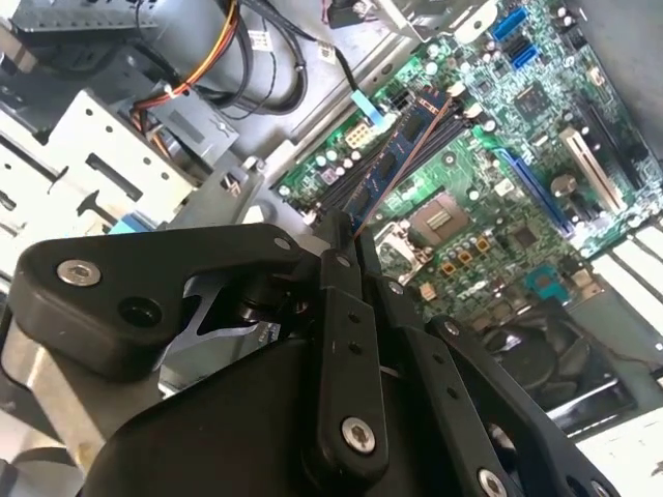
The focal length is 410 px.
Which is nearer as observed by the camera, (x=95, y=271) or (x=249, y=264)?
(x=95, y=271)

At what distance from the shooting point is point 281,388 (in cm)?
7.4

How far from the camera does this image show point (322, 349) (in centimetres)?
7.7

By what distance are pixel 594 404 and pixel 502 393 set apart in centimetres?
23.0

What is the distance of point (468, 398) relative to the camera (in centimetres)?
8.1

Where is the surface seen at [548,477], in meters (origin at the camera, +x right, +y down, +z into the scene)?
(0.041, 0.043, 0.076)

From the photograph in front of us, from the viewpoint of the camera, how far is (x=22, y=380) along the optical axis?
0.07m

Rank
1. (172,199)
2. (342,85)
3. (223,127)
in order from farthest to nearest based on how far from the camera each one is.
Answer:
(342,85) → (223,127) → (172,199)

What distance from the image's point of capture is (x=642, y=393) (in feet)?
0.85

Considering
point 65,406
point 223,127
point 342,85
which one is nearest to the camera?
point 65,406

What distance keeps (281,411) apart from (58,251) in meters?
0.05

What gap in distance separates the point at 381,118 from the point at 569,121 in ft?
0.49

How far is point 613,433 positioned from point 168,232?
0.30 metres

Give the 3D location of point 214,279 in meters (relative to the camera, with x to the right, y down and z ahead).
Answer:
(-0.025, 0.007, 0.090)

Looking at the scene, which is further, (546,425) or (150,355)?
(546,425)

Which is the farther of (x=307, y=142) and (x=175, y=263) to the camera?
(x=307, y=142)

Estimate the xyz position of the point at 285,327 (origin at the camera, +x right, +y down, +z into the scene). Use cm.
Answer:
(-1.2, 2.1, 10.9)

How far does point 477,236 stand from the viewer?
364 mm

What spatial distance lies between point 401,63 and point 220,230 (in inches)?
10.03

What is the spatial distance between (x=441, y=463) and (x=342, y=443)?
0.062 ft

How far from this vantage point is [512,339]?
33.7 centimetres

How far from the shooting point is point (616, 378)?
259mm

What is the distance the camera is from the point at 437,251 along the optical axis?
1.223ft
